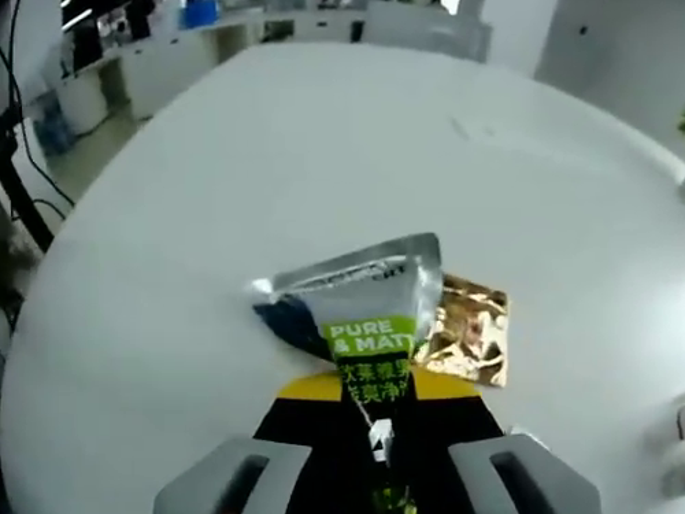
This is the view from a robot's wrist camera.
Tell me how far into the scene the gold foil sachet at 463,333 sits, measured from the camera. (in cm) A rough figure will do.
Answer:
~15 cm
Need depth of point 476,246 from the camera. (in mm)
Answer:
~194 mm
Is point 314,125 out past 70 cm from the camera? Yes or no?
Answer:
No
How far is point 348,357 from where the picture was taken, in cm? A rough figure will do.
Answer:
~10 cm
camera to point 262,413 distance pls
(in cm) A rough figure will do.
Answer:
~12 cm
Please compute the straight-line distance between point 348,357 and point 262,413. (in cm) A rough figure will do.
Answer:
~6 cm
